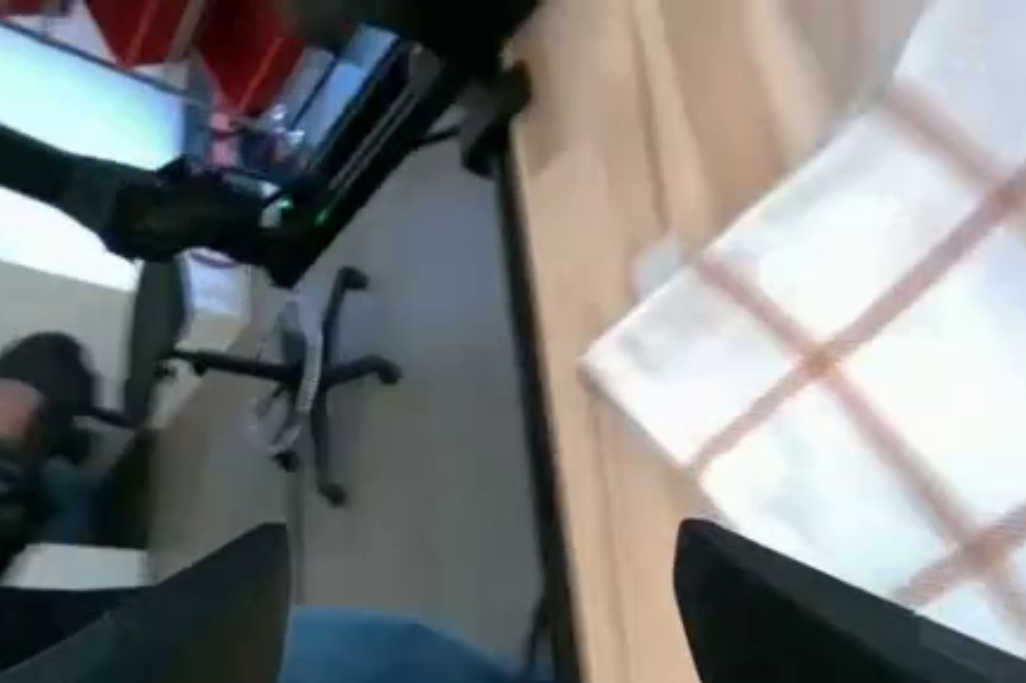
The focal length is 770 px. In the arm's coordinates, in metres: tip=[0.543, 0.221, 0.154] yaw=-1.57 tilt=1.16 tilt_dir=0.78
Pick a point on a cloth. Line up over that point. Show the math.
Cloth: pixel (887, 367)
Spot straight below the gripper: (1002, 619)
Offset right in the image ≈ -0.013 m
Offset up in the image ≈ 0.072 m
Image right, in the arm's axes = (cos(yaw), sin(yaw)) = (cos(-1.57), sin(-1.57)) = (0.001, -1.000)
Image up, in the arm's axes = (-sin(yaw), cos(yaw)) = (1.000, 0.001)
Move = offset right × image right + offset up × image up = -0.013 × (0.001, -1.000) + 0.072 × (1.000, 0.001) = (0.072, 0.013) m
Goal = tip + move = (0.543, 0.221) + (0.072, 0.013) = (0.615, 0.234) m
Length of the move = √(0.072² + 0.013²) = 0.073 m
Already lined up (within 0.02 m)? 0.073 ≥ 0.02, so no
